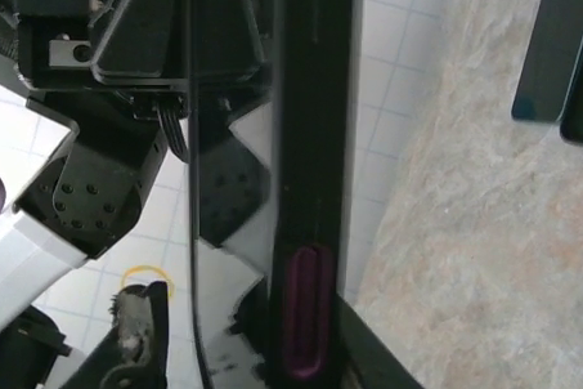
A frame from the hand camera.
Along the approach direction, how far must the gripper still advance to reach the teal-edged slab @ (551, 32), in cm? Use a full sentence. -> Projected onto the approach axis, the distance from the fingertips to the teal-edged slab @ (551, 32) comes to 33.3 cm.
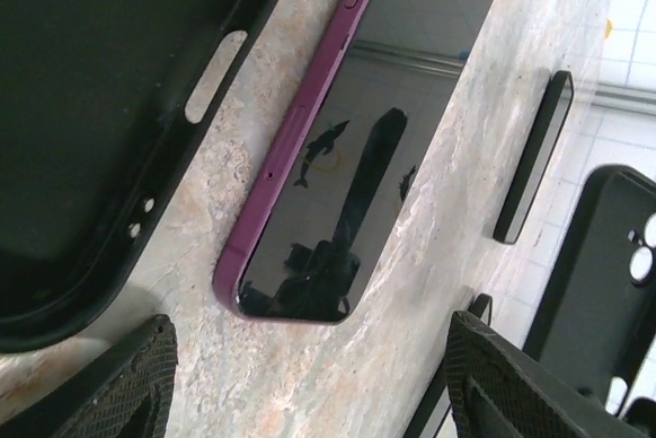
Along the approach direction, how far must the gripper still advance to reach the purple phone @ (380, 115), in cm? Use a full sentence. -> Projected onto the approach axis, the distance from the fingertips to the purple phone @ (380, 115) comes to 5.4 cm.
